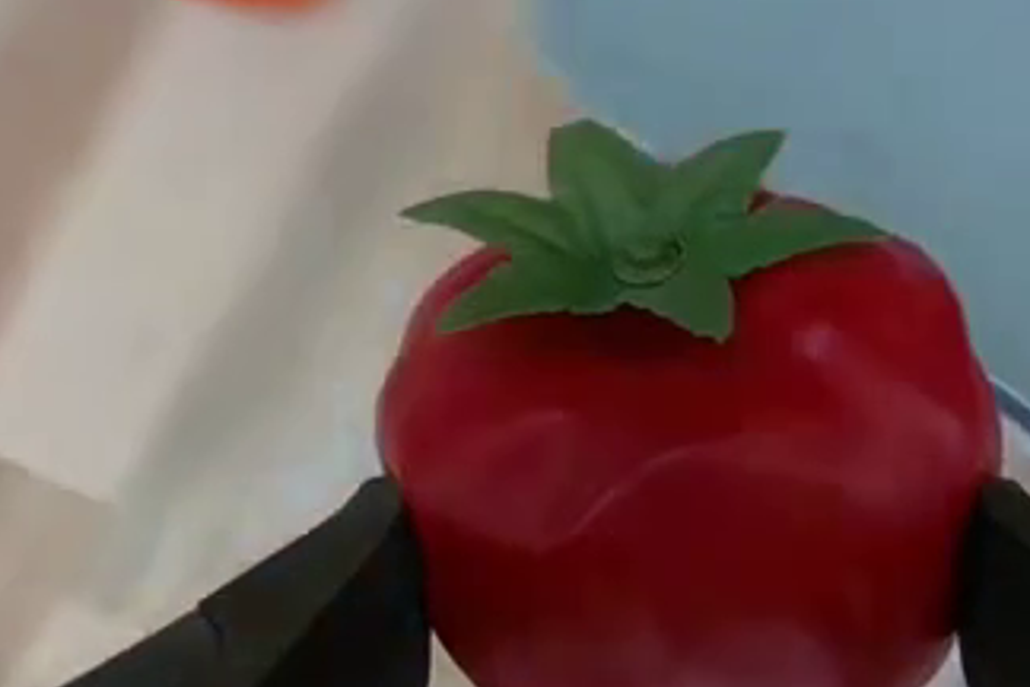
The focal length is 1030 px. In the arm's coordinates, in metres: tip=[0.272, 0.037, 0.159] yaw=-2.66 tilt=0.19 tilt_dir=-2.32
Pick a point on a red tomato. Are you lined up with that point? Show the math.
Red tomato: at (681, 520)
Spot straight below the gripper: (693, 535)
Error right in the image ≈ -0.006 m
Error up in the image ≈ 0.010 m
Image right, in the arm's axes = (cos(yaw), sin(yaw)) = (cos(-2.66), sin(-2.66)) = (-0.886, -0.463)
Image up, in the arm's axes = (-sin(yaw), cos(yaw)) = (0.463, -0.886)
Move = error right × image right + error up × image up = -0.006 × (-0.886, -0.463) + 0.010 × (0.463, -0.886) = (0.010, -0.006) m
New position = tip + move = (0.272, 0.037) + (0.010, -0.006) = (0.282, 0.031) m
Distance to move = √(0.010² + (-0.006)²) = 0.012 m
Lined up (within 0.02 m)? 0.012 < 0.02, so yes
